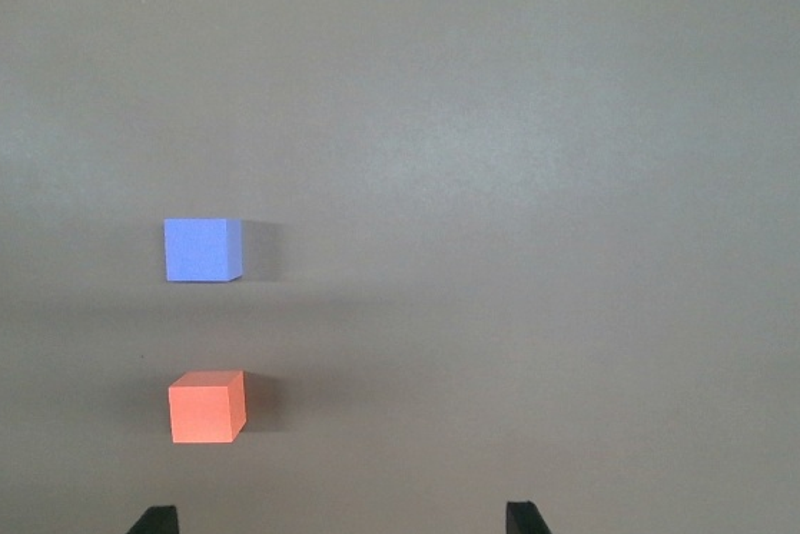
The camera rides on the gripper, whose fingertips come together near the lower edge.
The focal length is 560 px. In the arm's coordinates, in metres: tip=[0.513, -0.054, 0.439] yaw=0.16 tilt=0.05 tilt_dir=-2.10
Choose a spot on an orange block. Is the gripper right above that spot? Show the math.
Orange block: pixel (205, 405)
Going straight down, the gripper lands at: (379, 302)
Gap right in the picture ≈ -0.175 m
Gap up in the picture ≈ -0.095 m
Picture right, in the arm's axes = (cos(yaw), sin(yaw)) = (cos(0.16), sin(0.16)) = (0.987, 0.159)
Picture up, in the arm's axes = (-sin(yaw), cos(yaw)) = (-0.159, 0.987)
Move = gap right * picture right + gap up * picture up = -0.175 * (0.987, 0.159) + (-0.095) * (-0.159, 0.987) = (-0.158, -0.122) m
Goal = tip + move = (0.513, -0.054) + (-0.158, -0.122) = (0.355, -0.176) m
Length of the move = sqrt((-0.158)^2 + (-0.122)^2) = 0.200 m
Lined up (within 0.02 m)? 0.200 >= 0.02, so no
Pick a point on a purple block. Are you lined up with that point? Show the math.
Purple block: pixel (203, 249)
Going straight down, the gripper lands at: (379, 302)
Gap right in the picture ≈ -0.166 m
Gap up in the picture ≈ 0.062 m
Picture right, in the arm's axes = (cos(yaw), sin(yaw)) = (cos(0.16), sin(0.16)) = (0.987, 0.159)
Picture up, in the arm's axes = (-sin(yaw), cos(yaw)) = (-0.159, 0.987)
Move = gap right * picture right + gap up * picture up = -0.166 * (0.987, 0.159) + 0.062 * (-0.159, 0.987) = (-0.174, 0.035) m
Goal = tip + move = (0.513, -0.054) + (-0.174, 0.035) = (0.339, -0.019) m
Length of the move = sqrt((-0.174)^2 + 0.035^2) = 0.177 m
Lined up (within 0.02 m)? 0.177 >= 0.02, so no
